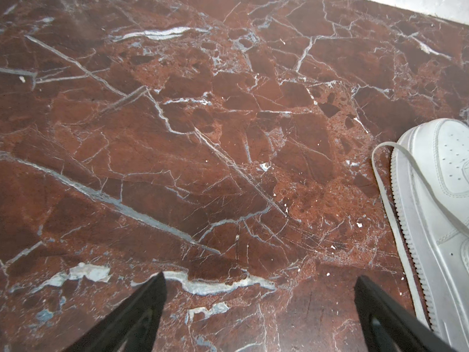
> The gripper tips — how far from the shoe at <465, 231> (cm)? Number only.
21.1
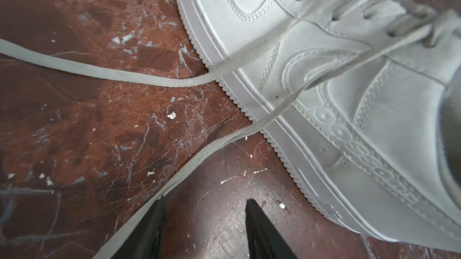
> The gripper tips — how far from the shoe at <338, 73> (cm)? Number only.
9.9
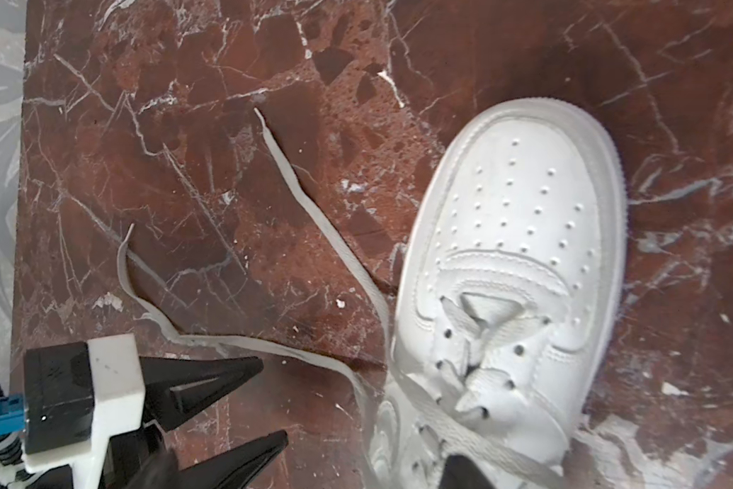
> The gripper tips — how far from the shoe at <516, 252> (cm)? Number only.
13.2
